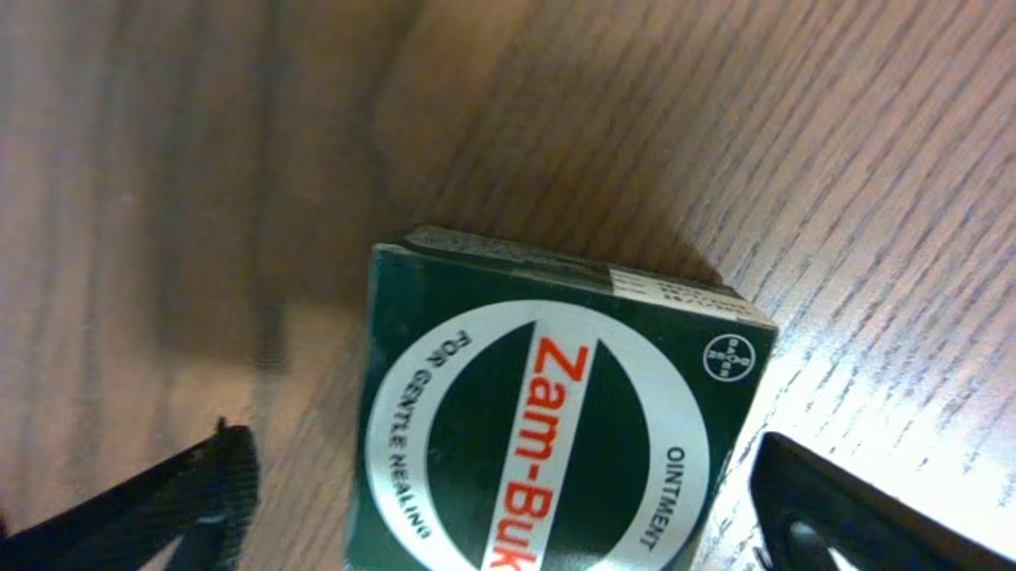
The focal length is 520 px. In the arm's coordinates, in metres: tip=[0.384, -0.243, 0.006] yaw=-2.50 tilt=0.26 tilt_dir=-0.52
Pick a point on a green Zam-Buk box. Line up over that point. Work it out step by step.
Green Zam-Buk box: pixel (554, 421)
Where the gripper would land: (502, 472)
Gap right in the image ≈ 0.010 m
Gap up in the image ≈ 0.016 m
Image right, in the arm's axes = (cos(yaw), sin(yaw)) = (cos(-2.50), sin(-2.50)) = (-0.801, -0.598)
Image up, in the arm's axes = (-sin(yaw), cos(yaw)) = (0.598, -0.801)
Move = gap right × image right + gap up × image up = 0.010 × (-0.801, -0.598) + 0.016 × (0.598, -0.801) = (0.002, -0.019) m
Goal = tip + move = (0.384, -0.243) + (0.002, -0.019) = (0.386, -0.262) m
Distance to move = √(0.002² + (-0.019)²) = 0.019 m
Lined up before the move (within 0.02 m)? 0.019 < 0.02, so yes
